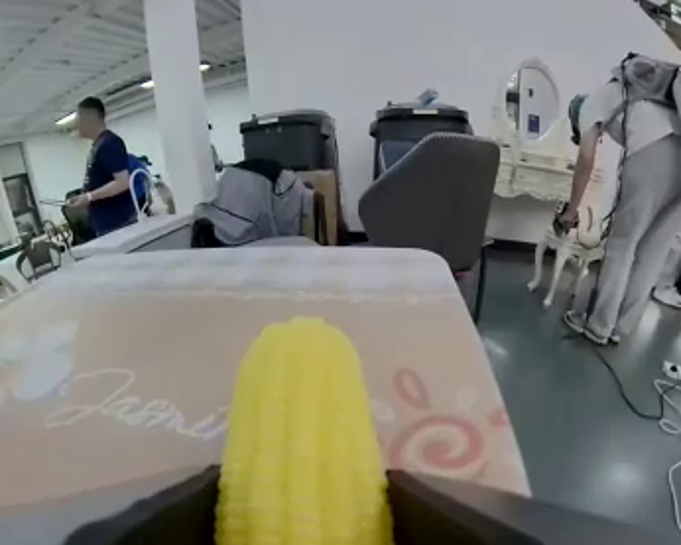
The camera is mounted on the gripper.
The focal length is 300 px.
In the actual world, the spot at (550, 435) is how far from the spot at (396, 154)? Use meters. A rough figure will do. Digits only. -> 1.3
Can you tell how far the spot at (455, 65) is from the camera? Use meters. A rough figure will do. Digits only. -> 2.1
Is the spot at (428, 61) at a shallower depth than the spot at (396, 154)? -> no
